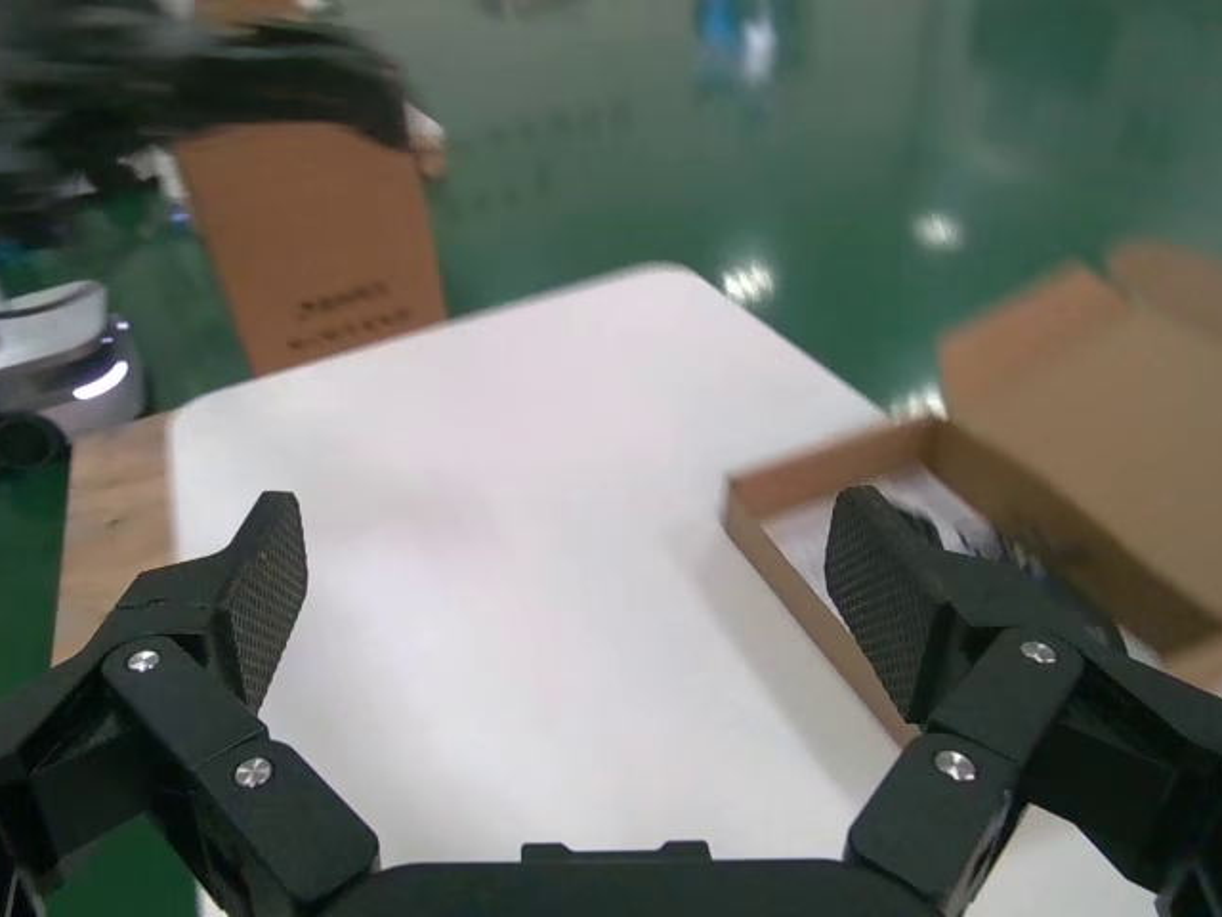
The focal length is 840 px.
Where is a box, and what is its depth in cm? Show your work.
Location: (304, 191)
Endpoints: (213, 260), (423, 197)
Span in the image = √((423 - 213)² + (260 - 197)²) = 219 px
Physical span ≈ 43.9 cm
Depth = focal length × physical span / span in the image = 840 × 43.9 / 219 = 168.4 cm
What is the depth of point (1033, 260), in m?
2.460
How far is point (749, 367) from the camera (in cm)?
74.5
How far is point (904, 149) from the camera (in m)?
3.150
